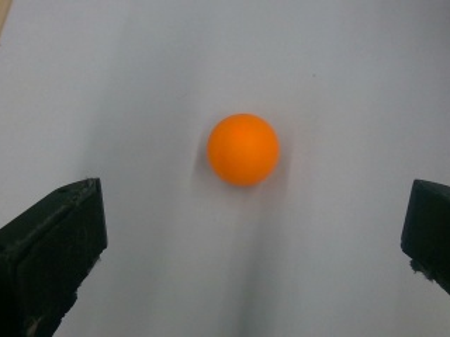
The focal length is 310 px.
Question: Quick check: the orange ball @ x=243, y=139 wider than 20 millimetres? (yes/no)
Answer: Yes

